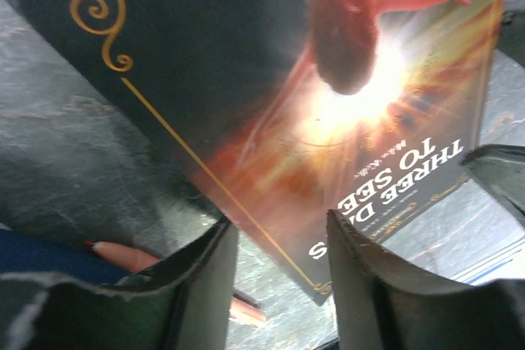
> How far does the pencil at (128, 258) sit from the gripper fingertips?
0.068 metres
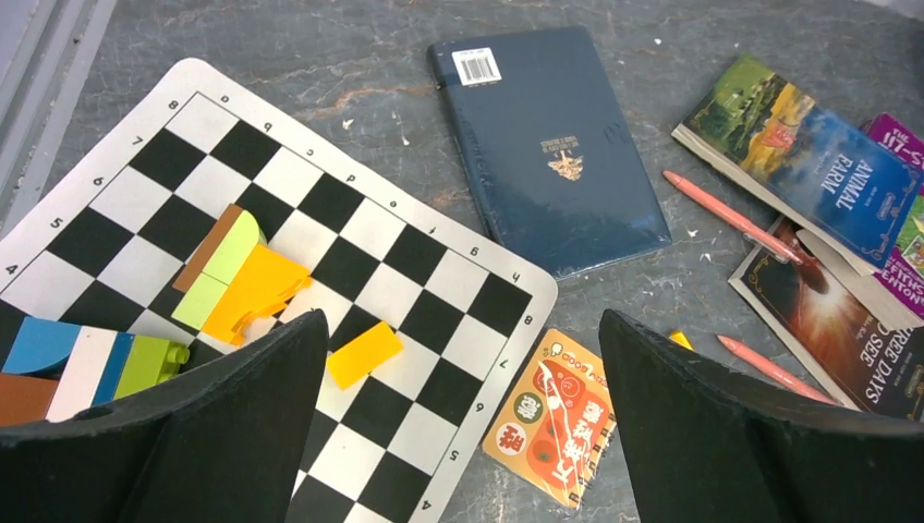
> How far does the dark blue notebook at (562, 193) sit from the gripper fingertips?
0.255 metres
